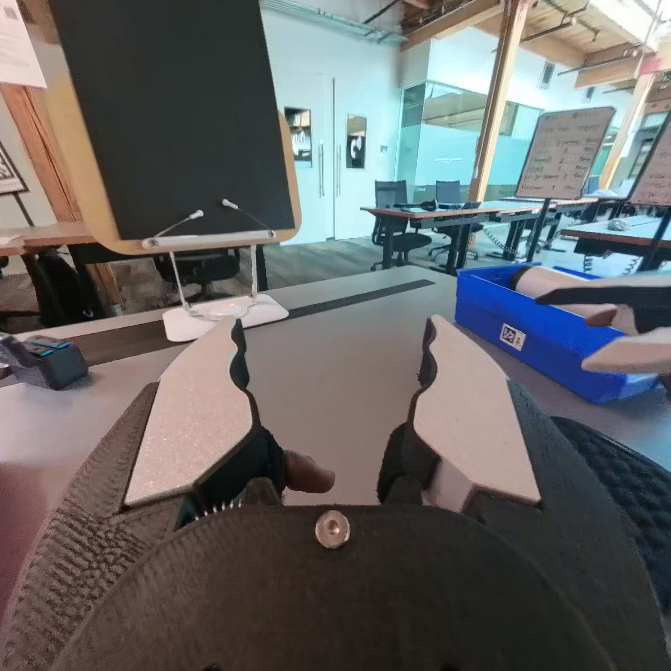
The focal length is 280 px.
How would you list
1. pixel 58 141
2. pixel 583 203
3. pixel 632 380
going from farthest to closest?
pixel 583 203 → pixel 58 141 → pixel 632 380

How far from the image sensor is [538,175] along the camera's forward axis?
125.2cm

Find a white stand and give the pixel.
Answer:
(224, 312)

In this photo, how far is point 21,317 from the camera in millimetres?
2045

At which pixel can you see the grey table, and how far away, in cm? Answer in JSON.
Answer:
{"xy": [334, 363], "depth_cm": 43.2}

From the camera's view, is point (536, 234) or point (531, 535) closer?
point (531, 535)

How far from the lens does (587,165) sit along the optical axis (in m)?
1.145

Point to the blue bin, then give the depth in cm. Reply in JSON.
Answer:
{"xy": [526, 326], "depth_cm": 41.4}

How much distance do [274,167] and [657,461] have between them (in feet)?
2.169

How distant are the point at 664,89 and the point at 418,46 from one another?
14.177 feet

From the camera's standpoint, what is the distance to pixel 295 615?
40 mm

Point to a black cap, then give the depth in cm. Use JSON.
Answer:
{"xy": [518, 278], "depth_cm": 52.8}

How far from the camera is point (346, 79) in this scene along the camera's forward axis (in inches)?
174.07

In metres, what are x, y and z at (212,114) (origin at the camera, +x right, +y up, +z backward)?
(-0.200, 0.361, -0.459)

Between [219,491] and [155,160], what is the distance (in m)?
0.537

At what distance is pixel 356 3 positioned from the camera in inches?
159.04

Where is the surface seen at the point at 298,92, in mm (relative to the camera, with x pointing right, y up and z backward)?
(-548, 3586, -4147)

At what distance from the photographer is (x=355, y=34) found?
167.19 inches

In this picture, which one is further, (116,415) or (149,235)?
(149,235)

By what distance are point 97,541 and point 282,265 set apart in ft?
12.770

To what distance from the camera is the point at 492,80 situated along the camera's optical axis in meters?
3.735
